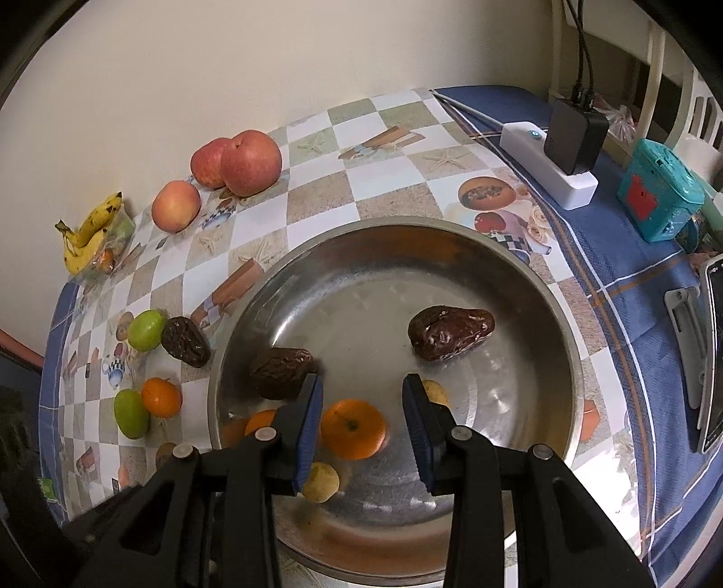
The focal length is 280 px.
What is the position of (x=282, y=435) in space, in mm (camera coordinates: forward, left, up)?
(77, 24, -38)

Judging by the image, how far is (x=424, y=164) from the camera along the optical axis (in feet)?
0.769

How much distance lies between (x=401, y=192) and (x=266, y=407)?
8.01 inches

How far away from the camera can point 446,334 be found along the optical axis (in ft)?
0.479

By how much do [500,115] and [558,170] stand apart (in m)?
0.164

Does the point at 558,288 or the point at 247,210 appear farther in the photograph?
the point at 247,210

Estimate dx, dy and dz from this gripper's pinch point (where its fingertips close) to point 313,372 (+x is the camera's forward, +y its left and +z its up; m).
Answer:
(0.050, 0.032, -0.004)

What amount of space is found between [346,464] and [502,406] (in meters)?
0.105

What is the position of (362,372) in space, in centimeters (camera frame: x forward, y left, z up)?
(18.1, -0.2, -4.0)

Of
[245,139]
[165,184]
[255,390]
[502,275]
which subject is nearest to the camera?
[502,275]

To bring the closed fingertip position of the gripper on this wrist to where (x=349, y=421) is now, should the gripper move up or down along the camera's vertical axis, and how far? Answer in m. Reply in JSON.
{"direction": "down", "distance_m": 0.022}

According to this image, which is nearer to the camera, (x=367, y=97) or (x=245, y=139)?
(x=245, y=139)

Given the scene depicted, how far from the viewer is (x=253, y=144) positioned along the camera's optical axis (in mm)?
246

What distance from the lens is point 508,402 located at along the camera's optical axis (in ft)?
0.489

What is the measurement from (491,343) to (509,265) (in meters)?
0.052

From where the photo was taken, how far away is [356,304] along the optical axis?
0.200 meters

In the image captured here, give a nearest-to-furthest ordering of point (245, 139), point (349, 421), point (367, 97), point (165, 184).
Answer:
point (349, 421), point (245, 139), point (367, 97), point (165, 184)

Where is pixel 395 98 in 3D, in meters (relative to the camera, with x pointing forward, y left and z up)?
(0.303, -0.050, 0.297)

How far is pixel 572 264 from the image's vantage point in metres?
0.169

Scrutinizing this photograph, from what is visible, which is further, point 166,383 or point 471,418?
point 166,383

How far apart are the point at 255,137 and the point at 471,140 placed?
9.54 inches

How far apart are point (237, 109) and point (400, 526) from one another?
52.3 centimetres

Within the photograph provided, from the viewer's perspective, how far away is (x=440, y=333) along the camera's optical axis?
0.479 feet

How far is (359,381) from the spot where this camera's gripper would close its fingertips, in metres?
0.051

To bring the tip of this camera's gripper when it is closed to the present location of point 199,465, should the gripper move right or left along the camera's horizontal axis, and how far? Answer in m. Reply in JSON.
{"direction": "left", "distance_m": 0.047}

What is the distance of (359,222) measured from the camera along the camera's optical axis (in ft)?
0.624

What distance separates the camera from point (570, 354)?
12.1cm
